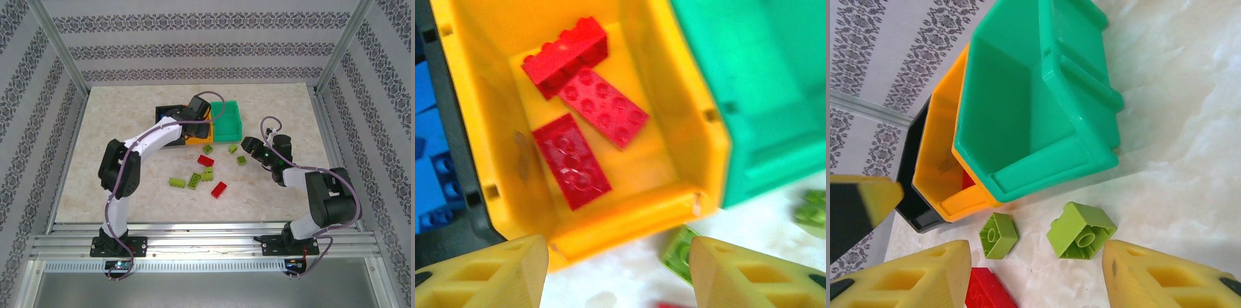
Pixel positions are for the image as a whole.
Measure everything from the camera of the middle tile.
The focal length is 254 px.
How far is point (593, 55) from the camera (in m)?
0.19
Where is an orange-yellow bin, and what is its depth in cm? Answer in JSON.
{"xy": [697, 122], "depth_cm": 13.3}
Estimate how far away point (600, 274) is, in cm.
19.3
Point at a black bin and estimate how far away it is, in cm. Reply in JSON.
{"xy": [460, 224], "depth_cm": 19.4}
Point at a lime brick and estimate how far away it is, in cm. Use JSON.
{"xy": [677, 253], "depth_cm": 17.5}
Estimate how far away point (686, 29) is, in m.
0.13
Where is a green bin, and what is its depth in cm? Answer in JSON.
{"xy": [762, 96], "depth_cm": 20.6}
